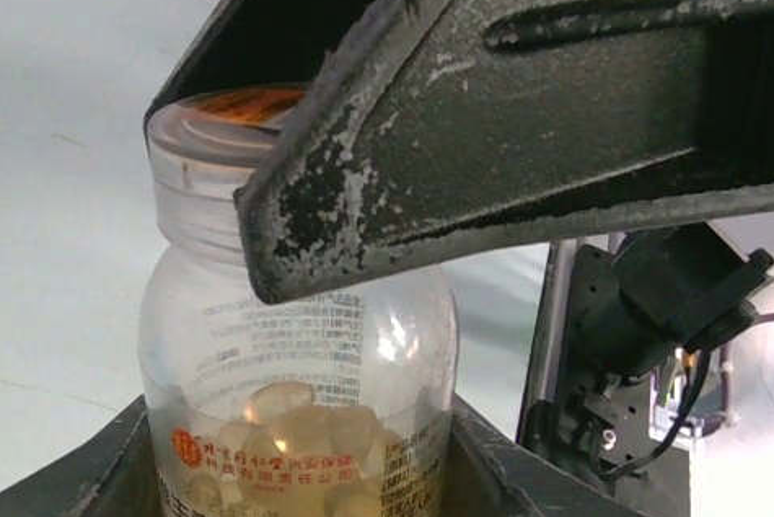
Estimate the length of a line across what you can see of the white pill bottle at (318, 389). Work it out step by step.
Physical size ≈ 4.8 cm
Edge pixels: (145, 389), (452, 389)
Apparent size = 452 - 145 = 307 px
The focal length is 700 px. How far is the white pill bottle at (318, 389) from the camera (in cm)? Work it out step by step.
Depth = focal length · physical size / apparent size = 700 · 4.8 / 307 = 10.9 cm
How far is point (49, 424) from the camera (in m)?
0.412
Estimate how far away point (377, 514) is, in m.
0.108
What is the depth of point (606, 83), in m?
0.083
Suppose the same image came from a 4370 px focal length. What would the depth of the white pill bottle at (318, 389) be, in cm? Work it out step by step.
Depth = focal length · physical size / apparent size = 4370 · 4.8 / 307 = 68.3 cm
